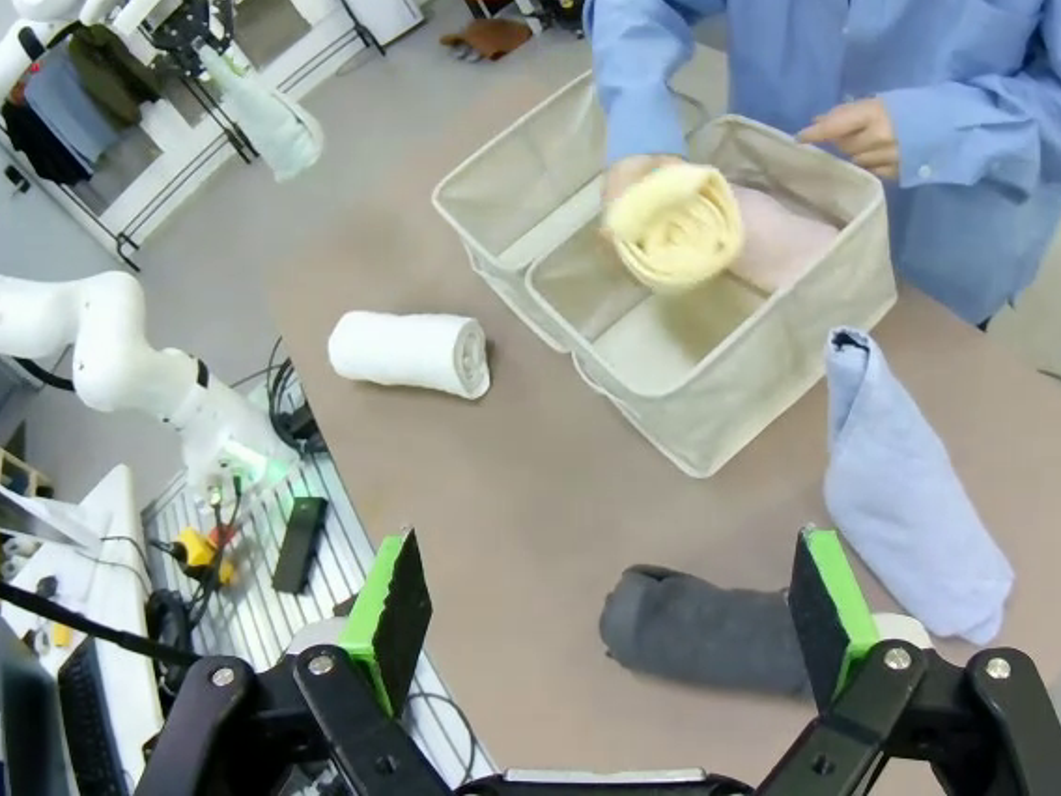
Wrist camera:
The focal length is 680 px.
Is the white roll @ (387, 348) small enough across to fit a 3.7 centimeters opening?

No

Tell me: the white roll @ (387, 348) or the light blue towel @ (901, 507), which is nearer the camera?

The light blue towel

